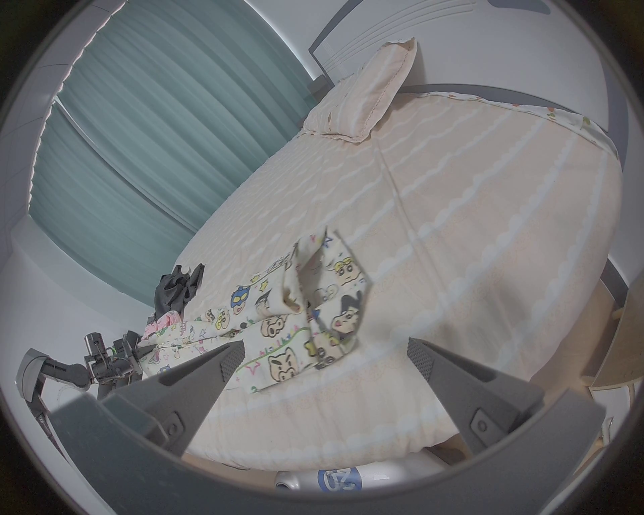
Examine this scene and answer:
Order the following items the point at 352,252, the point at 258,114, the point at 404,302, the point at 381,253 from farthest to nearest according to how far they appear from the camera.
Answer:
1. the point at 258,114
2. the point at 352,252
3. the point at 381,253
4. the point at 404,302

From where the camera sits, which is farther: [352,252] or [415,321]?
[352,252]

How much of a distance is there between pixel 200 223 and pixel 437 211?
1.89 m

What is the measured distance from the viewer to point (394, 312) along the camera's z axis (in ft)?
0.55

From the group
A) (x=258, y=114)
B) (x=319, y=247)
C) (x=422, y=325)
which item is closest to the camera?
(x=422, y=325)

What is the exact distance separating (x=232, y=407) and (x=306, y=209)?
1.311 ft

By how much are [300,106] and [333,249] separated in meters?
1.64

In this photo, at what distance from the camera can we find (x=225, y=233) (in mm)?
672

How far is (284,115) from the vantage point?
121.4cm

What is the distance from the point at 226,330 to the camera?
26.0 cm

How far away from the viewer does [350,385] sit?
15.2 centimetres

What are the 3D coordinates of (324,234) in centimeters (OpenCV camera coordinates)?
(0.4, -3.8, 28.4)

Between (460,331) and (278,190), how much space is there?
0.58 meters

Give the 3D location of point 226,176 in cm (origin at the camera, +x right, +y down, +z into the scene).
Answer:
(-83.9, -71.6, 132.8)

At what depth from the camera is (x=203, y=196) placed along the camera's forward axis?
135.6 cm

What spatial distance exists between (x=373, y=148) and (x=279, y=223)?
11.49 inches

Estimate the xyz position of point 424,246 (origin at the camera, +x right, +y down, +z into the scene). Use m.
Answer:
(0.118, -0.013, 0.184)

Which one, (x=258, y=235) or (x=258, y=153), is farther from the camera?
(x=258, y=153)

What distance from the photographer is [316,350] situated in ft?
0.59

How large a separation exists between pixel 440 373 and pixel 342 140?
23.82 inches

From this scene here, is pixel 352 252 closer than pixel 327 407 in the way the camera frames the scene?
No

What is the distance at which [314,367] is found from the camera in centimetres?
18.0

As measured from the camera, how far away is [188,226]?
56.91 inches
